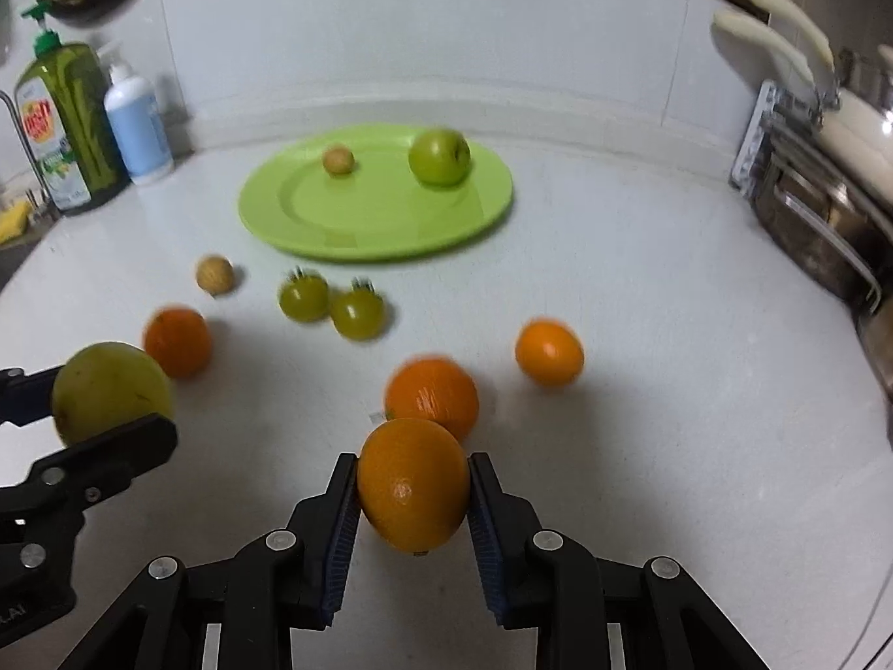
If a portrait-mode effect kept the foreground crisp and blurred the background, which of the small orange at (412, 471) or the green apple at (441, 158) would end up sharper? the small orange
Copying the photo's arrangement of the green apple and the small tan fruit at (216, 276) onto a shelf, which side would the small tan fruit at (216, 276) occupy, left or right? left
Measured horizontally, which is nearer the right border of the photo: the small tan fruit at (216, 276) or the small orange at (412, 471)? the small orange
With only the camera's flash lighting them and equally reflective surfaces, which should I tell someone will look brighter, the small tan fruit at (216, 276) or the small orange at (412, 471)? the small orange
